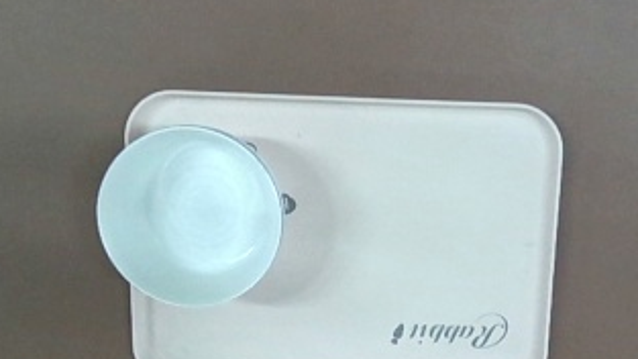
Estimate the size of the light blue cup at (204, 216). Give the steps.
Real span ≈ 11.7 cm
Opposite edges: (98, 216), (282, 216)
Apparent span = 282 - 98 = 184 px
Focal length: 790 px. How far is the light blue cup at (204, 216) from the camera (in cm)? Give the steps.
Depth = focal length × real span / apparent span = 790 × 11.7 / 184 = 50.2 cm
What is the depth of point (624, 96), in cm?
56.1
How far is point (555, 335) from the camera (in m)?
0.597
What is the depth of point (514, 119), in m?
0.560
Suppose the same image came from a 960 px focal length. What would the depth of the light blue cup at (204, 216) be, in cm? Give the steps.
Depth = focal length × real span / apparent span = 960 × 11.7 / 184 = 61.0 cm
